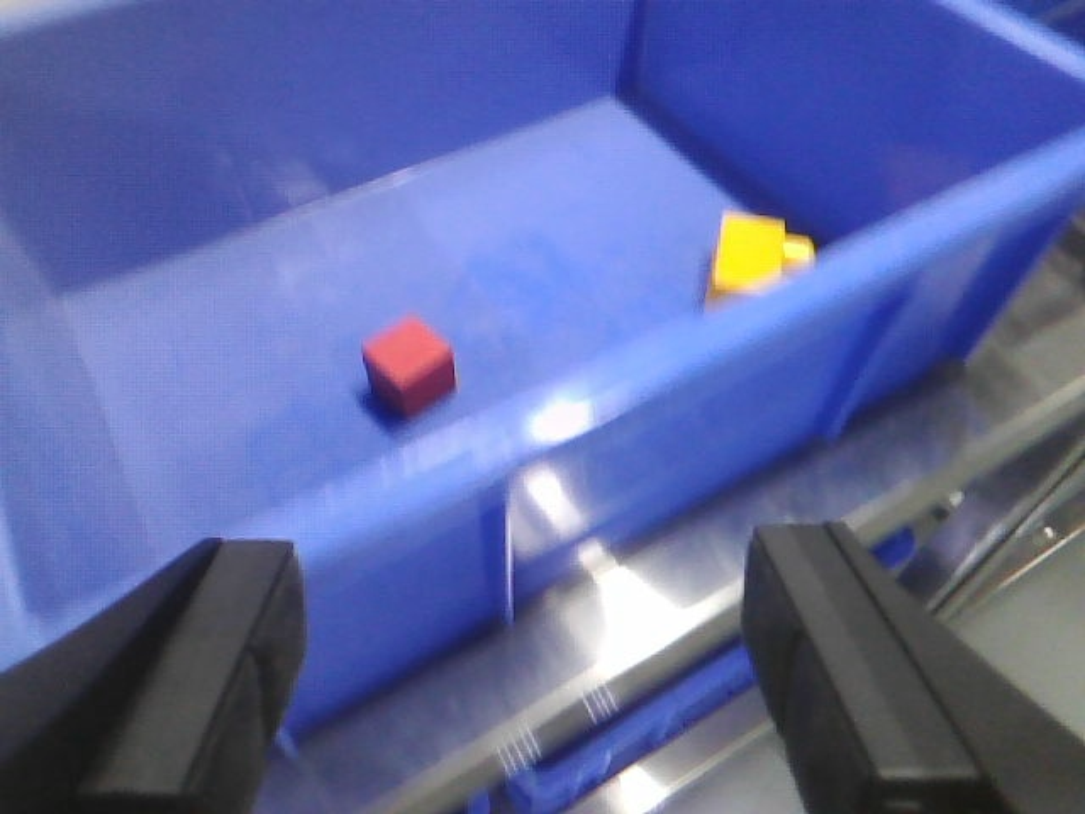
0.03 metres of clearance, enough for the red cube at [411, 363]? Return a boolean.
False

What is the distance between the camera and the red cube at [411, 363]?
Approx. 0.425 metres

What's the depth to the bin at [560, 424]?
Approx. 0.254 metres

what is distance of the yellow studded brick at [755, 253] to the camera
Approx. 0.473 metres

